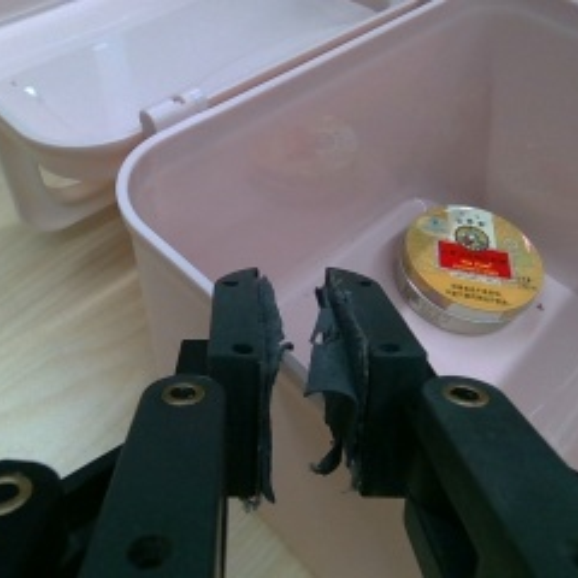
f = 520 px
> Does the right half of the photo contain less or more of the round tin at pixel (x=470, y=263) than the left half?
more
> After turning this image 90 degrees to the right, is the lid at pixel (x=92, y=71) in the top or bottom half?
top
